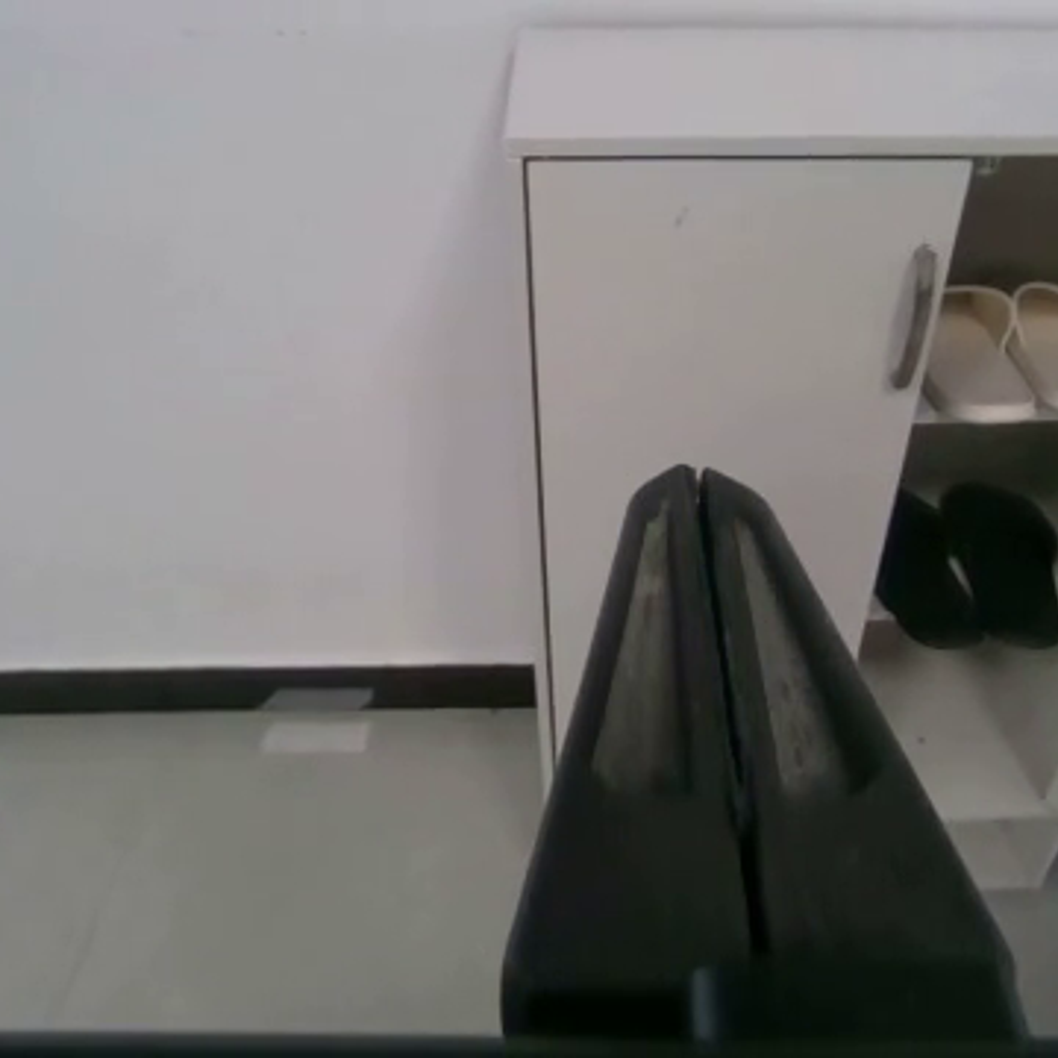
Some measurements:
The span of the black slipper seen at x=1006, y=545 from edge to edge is eight centimetres.
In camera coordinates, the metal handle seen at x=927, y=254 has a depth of fifty-two centimetres.
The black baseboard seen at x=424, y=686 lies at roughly one hundred eleven centimetres from the camera.
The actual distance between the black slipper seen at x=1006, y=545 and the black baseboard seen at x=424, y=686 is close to sixty-six centimetres.
